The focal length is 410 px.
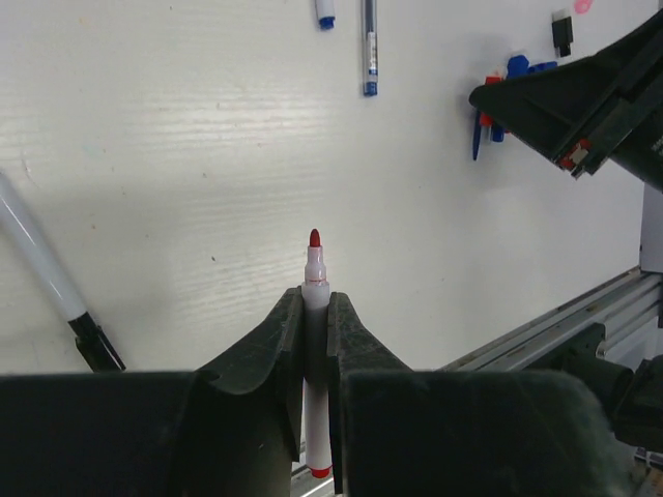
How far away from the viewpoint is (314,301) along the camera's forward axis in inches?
4.92

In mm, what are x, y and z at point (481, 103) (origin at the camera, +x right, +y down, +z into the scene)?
(105, -109, 289)

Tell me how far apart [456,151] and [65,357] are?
0.949ft

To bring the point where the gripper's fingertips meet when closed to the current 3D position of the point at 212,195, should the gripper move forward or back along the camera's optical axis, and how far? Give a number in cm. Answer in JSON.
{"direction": "forward", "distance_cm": 6.6}

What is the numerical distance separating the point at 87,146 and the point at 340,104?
0.143 metres

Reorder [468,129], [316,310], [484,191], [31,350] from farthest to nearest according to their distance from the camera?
[484,191], [468,129], [31,350], [316,310]

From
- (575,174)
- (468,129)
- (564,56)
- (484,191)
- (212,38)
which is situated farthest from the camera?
(564,56)

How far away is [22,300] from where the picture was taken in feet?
0.572

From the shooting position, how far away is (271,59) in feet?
0.734

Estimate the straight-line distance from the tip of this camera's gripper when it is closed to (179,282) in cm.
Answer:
9.8

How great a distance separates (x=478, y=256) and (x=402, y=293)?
93mm

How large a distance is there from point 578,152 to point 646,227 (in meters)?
0.485

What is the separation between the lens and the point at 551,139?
262 mm

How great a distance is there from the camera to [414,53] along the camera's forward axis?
0.282 metres

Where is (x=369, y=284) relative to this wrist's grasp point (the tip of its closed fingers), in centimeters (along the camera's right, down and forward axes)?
(3.0, 0.5, 13.7)

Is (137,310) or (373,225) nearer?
(137,310)

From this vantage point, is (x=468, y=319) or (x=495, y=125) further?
(x=468, y=319)

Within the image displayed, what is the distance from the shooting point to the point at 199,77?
0.669ft

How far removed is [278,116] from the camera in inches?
9.09

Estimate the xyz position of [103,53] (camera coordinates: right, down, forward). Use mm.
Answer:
(-103, -90, 179)

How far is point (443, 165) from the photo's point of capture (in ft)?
1.029

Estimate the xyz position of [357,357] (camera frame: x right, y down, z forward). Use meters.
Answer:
(0.005, 0.022, 0.084)

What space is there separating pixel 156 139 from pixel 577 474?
8.27 inches

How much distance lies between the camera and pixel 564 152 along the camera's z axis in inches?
10.04

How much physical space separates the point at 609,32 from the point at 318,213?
1.367ft

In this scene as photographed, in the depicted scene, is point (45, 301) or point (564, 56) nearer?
point (45, 301)

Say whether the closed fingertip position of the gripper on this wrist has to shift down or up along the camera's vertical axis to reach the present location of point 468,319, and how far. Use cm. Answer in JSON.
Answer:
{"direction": "down", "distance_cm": 4.2}
